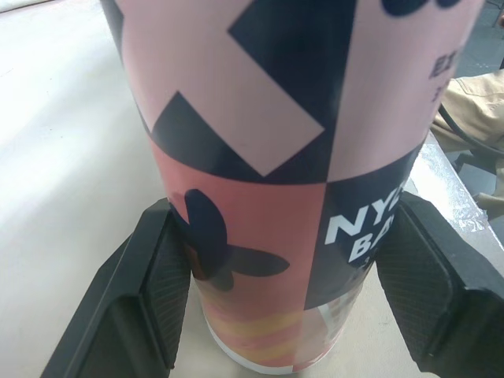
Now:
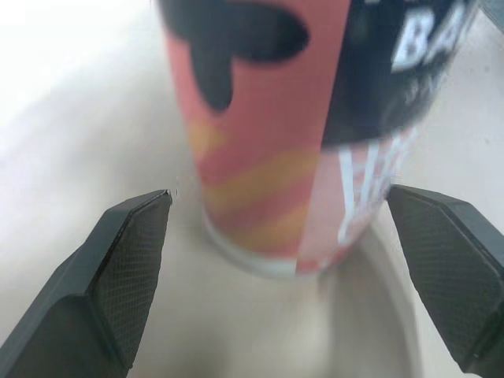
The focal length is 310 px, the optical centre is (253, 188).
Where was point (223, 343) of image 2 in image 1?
out of view
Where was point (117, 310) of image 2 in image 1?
on the gripper
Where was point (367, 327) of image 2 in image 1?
out of view
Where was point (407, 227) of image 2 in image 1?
on the gripper
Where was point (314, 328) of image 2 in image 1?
out of view
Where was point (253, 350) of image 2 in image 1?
out of view
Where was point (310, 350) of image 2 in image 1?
out of view
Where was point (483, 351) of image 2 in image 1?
on the gripper
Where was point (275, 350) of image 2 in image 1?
out of view
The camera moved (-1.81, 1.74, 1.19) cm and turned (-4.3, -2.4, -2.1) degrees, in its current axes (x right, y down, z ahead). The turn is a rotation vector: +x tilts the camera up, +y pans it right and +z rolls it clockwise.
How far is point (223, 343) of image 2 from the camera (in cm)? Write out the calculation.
In image 1: out of view, so can't triangulate
Depth ≈ 9.9 cm
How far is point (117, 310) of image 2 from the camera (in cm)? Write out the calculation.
In image 1: it moves with the camera, so can't triangulate
Depth ≈ 6.3 cm
